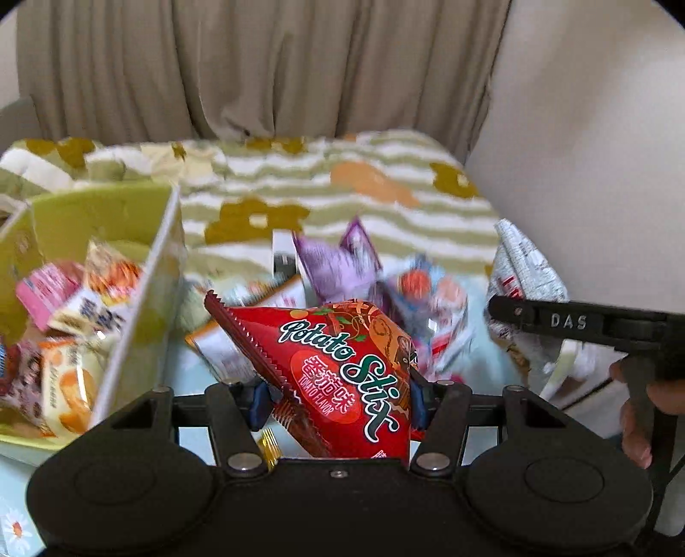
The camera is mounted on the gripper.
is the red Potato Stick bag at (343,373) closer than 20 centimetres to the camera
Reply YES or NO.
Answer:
YES
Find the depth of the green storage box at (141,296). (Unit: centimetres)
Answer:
21.9 centimetres
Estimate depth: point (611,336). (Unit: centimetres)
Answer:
11.7 centimetres
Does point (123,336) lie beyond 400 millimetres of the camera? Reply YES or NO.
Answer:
NO
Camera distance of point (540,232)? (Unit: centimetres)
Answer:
99.1 centimetres
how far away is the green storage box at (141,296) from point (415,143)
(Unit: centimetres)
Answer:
126.1 centimetres
